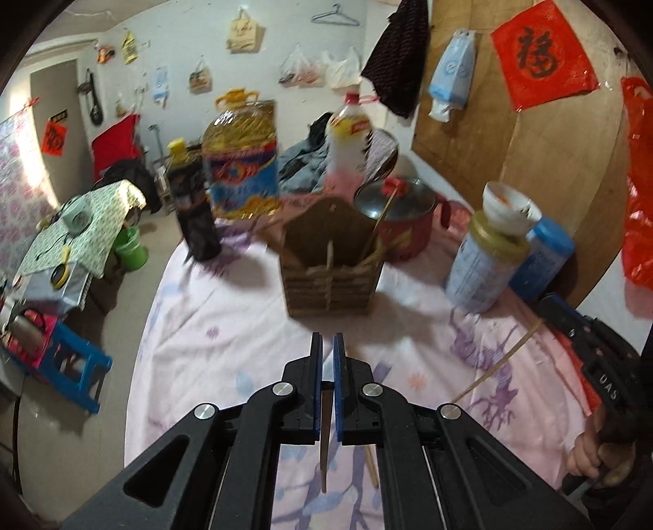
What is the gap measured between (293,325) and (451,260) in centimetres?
38.8

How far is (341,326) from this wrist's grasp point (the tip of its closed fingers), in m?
0.297

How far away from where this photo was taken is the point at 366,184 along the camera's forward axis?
1.719 ft

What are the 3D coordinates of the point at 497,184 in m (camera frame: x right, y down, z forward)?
(0.316, -0.173, 0.366)

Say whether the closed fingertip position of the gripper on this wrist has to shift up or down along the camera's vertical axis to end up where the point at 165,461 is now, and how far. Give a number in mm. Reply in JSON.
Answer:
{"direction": "down", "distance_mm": 18}

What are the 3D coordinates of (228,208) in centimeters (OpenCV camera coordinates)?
(-22.5, -15.8, 52.4)

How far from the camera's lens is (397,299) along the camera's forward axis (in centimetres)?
46.7

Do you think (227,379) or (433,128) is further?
(433,128)

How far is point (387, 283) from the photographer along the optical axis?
49.2 centimetres

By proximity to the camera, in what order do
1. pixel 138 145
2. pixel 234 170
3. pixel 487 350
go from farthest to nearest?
pixel 138 145, pixel 234 170, pixel 487 350

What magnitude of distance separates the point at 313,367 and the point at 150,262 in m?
1.943

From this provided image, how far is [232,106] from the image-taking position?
1.296 ft

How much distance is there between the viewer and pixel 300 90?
186.2 centimetres

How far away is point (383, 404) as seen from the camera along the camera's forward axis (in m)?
0.071

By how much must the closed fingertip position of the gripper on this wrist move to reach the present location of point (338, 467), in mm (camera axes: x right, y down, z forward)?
(15, 219, 136)

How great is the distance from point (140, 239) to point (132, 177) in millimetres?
569

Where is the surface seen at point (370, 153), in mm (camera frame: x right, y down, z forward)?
(183, -533, 972)

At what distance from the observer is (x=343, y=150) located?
0.489 meters

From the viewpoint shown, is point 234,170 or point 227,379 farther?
point 234,170

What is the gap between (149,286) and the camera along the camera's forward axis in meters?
1.378

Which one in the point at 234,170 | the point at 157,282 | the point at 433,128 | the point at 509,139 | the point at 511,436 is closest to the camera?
the point at 511,436

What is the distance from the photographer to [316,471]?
0.854 feet

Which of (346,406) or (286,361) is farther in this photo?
(286,361)

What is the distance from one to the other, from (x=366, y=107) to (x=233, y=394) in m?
2.408

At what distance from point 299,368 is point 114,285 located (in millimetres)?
2002

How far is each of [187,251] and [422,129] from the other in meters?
1.134

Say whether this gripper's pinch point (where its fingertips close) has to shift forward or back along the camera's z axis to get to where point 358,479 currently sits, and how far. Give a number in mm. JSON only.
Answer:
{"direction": "forward", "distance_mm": 123}
